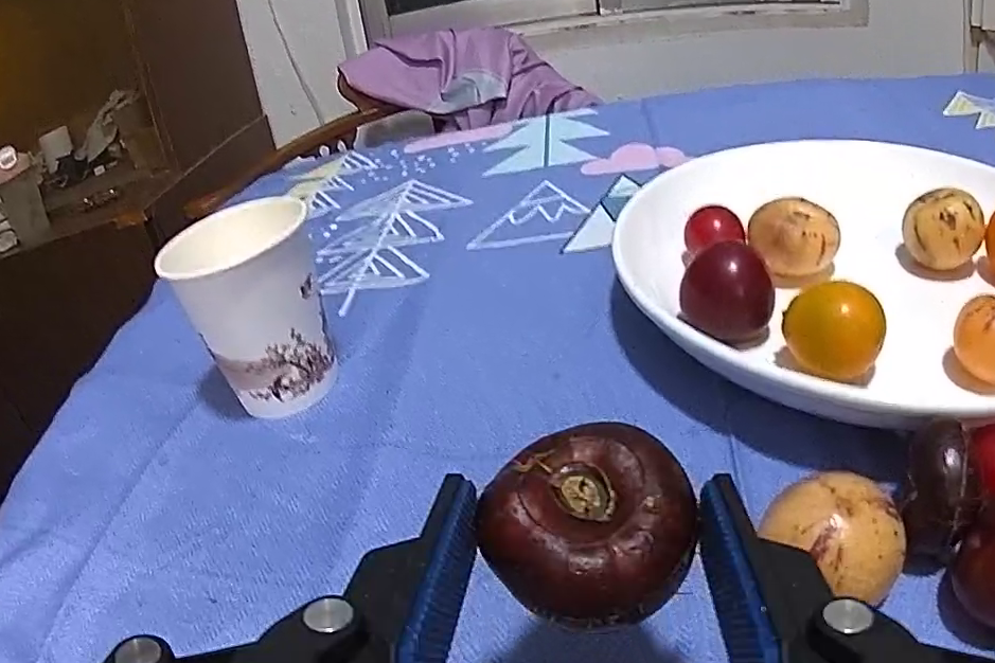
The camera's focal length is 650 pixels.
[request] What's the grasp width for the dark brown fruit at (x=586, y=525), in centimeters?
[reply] Roughly 3.9 centimetres.
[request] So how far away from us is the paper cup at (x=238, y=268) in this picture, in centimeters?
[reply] I'd estimate 22.7 centimetres.
